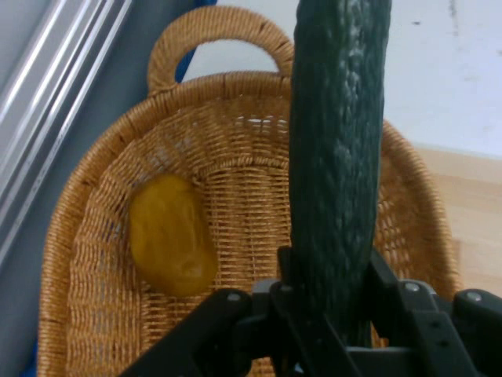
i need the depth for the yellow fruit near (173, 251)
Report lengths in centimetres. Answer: Approximately 32.8 cm.
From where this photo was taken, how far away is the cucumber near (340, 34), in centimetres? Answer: I'd say 13.9 cm.
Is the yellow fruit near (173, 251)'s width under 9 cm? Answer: yes
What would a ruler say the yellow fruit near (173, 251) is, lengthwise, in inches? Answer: I'd guess 3.4 in.
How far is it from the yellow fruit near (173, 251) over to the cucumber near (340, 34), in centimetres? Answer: Straight line: 22.3 cm.
